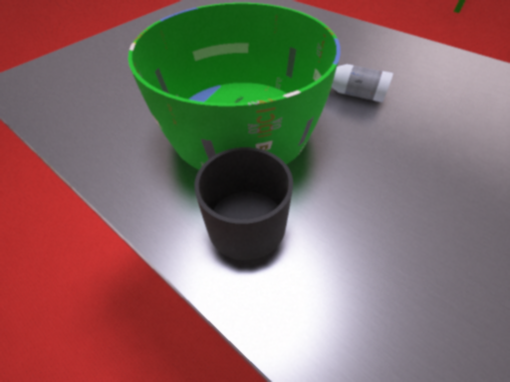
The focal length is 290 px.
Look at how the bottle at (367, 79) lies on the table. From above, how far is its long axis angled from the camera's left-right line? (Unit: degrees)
23
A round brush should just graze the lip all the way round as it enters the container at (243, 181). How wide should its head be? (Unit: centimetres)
8.4
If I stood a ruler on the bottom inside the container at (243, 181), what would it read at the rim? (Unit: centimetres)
6.9
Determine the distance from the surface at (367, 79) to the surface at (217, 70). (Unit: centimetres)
23.4
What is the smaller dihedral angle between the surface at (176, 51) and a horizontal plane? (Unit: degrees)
84
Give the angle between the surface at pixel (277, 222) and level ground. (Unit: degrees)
89
